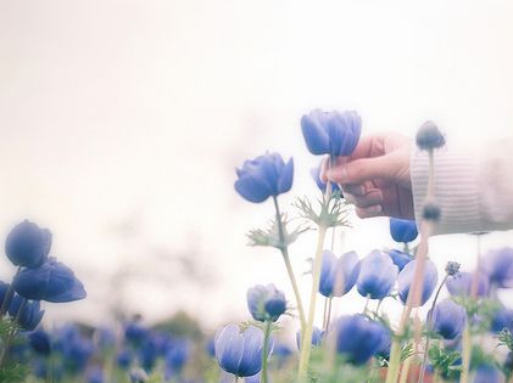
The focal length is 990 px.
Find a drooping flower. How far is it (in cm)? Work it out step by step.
Pixel: (49, 283)
Edge pixels: (15, 280), (83, 287)
Span in the image = √((83 − 15)² + (287 − 280)²) = 68 px
Physical span ≈ 7.0 cm
Depth = focal length × physical span ÷ span in the image = 990 × 7.0 ÷ 68 = 101.9 cm
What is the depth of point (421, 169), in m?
0.973
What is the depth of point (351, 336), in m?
0.861
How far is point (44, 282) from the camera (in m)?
1.006
